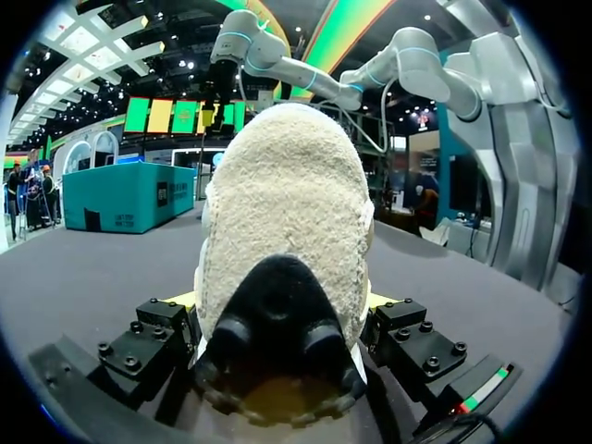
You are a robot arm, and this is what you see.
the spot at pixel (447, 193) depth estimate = 1.735m
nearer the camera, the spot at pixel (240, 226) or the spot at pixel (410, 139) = the spot at pixel (240, 226)
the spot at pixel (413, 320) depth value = 0.066m
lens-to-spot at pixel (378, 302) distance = 0.087m
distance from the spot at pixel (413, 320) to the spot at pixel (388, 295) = 0.114m
